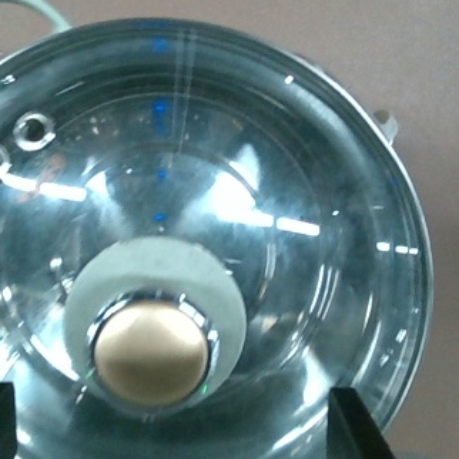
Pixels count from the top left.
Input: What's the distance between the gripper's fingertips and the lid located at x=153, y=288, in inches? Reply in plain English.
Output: I estimate 1.7 inches.
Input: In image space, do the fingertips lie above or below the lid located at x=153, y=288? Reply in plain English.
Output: In the shot, the fingertips are below the lid located at x=153, y=288.
